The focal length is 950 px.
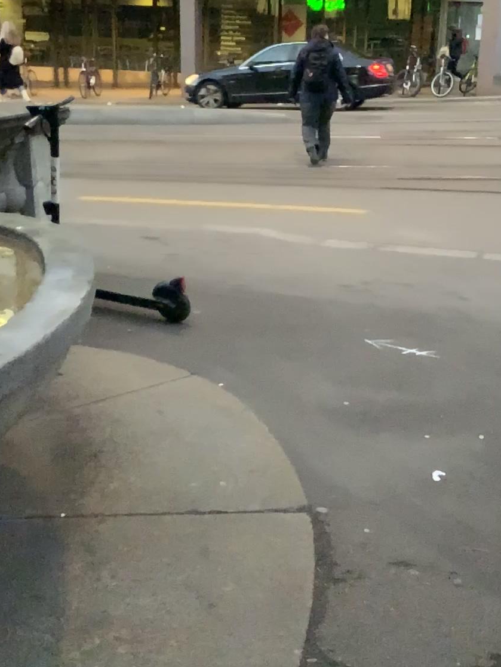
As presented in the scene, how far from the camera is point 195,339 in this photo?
4.90 meters

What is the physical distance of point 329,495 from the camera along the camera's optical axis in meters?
3.33

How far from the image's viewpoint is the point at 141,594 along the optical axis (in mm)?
2750

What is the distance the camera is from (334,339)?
16.1 ft

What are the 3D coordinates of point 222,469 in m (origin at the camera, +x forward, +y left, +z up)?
(3.52, 0.10, -0.49)

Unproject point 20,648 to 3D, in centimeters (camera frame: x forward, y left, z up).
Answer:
(251, 58, -80)

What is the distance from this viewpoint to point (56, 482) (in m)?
3.37

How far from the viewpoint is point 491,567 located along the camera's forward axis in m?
2.90

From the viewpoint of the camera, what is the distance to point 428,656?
2.50m

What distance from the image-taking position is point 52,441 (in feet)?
12.0

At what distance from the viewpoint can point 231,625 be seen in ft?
8.58

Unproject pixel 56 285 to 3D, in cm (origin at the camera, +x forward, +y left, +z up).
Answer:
(289, 58, 15)
